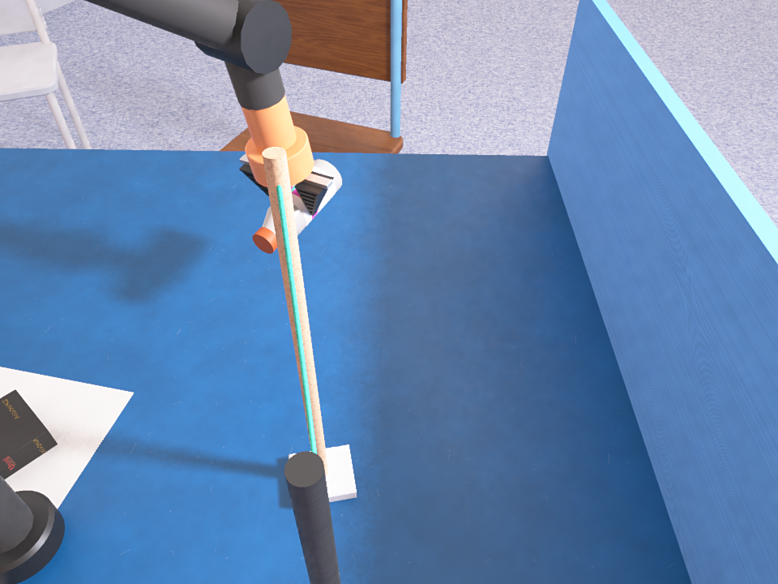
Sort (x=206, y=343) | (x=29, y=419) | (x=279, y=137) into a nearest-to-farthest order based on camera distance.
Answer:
(x=279, y=137)
(x=29, y=419)
(x=206, y=343)

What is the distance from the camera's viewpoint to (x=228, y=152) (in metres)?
1.146

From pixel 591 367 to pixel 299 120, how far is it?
4.030ft

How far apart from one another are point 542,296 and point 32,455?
2.210ft

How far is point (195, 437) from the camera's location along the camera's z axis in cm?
67.8

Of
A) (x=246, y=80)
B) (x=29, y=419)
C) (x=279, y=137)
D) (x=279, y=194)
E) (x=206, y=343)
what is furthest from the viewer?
(x=206, y=343)

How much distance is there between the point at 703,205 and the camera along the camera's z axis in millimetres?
553

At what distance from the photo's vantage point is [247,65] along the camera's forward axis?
1.735 feet

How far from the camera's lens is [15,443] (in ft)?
2.094

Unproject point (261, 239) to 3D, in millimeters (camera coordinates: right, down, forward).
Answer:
(-148, -60, 677)

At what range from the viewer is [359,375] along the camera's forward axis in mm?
745

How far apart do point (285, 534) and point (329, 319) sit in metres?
0.305

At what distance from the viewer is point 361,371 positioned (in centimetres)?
75.0

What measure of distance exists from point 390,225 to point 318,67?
2.669 ft

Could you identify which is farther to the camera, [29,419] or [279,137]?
[29,419]

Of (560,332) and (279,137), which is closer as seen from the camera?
(279,137)

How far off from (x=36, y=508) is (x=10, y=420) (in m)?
0.132

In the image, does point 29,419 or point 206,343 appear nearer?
point 29,419

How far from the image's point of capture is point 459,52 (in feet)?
10.654

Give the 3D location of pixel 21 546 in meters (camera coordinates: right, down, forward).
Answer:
(-0.346, 0.239, 0.551)

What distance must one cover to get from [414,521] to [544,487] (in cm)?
14.7

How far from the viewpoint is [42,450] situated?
0.657 meters

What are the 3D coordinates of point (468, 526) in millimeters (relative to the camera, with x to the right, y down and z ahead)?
(82, 241, 603)
